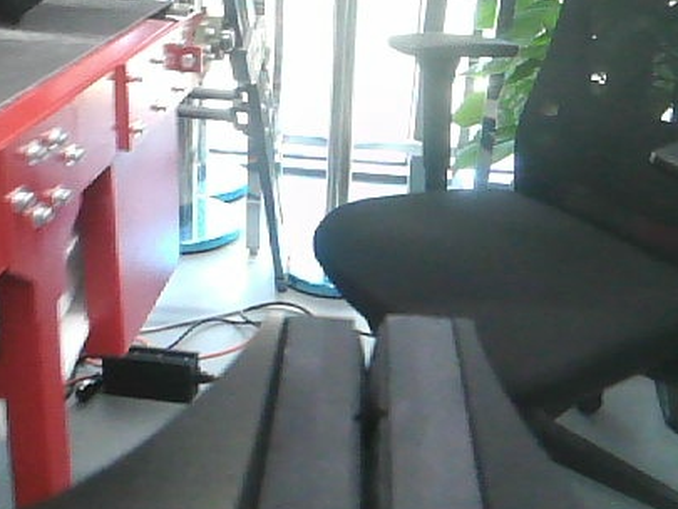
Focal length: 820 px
Along the optical axis, pixel 583,213 is offset behind pixel 32,154 by 72.8 cm.
A straight line from pixel 518,305 to pixel 156,66 would be 51.2 cm long.
Taking depth into account, pixel 583,213 and pixel 516,200 are 10.8 cm apart.
How much farther pixel 516,200 is than pixel 392,446 from the camera: 126.2 cm.
Measured from the camera, pixel 518,305 is 101.2 cm away.
